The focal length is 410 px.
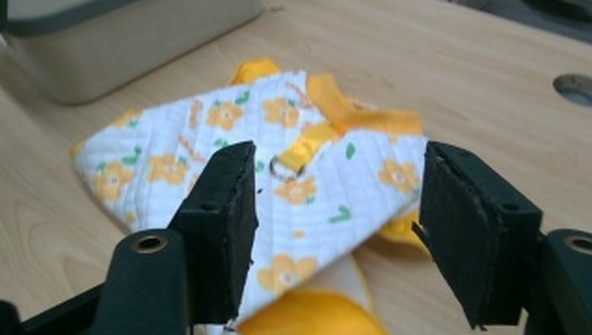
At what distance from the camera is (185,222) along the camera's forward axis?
0.238 ft

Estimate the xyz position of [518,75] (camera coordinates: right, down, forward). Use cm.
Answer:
(20.6, -8.5, 36.4)

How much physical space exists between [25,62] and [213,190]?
34.4 cm

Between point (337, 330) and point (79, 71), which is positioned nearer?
point (337, 330)

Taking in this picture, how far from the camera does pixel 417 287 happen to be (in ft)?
0.77

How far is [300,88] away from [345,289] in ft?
0.55

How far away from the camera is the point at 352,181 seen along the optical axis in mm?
255

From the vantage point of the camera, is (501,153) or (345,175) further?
(501,153)

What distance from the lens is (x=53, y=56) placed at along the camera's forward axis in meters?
0.32

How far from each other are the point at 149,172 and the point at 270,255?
104 millimetres

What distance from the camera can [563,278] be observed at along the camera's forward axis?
6.0 cm

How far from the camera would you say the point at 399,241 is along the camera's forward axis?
239mm

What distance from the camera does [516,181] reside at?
282 millimetres

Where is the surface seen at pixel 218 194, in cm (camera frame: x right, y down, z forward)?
(-1.5, 0.5, 7.8)

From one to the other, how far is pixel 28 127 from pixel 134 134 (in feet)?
0.43

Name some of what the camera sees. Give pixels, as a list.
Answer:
- metal ring [283, 166]

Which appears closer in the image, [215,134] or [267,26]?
[215,134]

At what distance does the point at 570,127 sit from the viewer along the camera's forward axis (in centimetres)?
31.5
